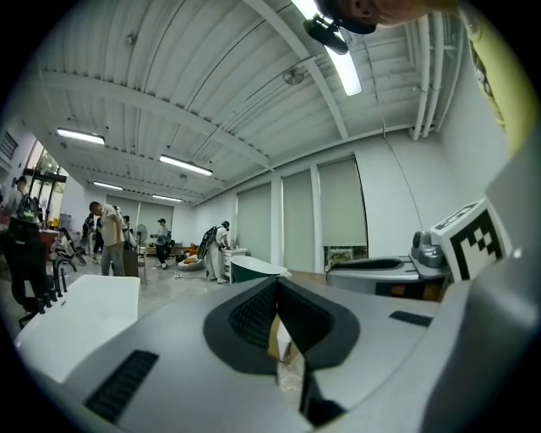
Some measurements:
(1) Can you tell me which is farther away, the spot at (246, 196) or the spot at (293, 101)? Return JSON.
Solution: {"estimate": "spot at (246, 196)"}
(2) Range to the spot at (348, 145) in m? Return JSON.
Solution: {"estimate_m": 1.97}
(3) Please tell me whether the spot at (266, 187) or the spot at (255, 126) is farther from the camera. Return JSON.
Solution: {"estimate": "spot at (266, 187)"}
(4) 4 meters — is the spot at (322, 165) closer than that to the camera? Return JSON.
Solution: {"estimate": true}
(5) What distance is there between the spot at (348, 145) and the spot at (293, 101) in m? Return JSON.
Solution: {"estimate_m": 1.26}
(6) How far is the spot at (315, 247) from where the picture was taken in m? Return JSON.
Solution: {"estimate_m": 2.20}
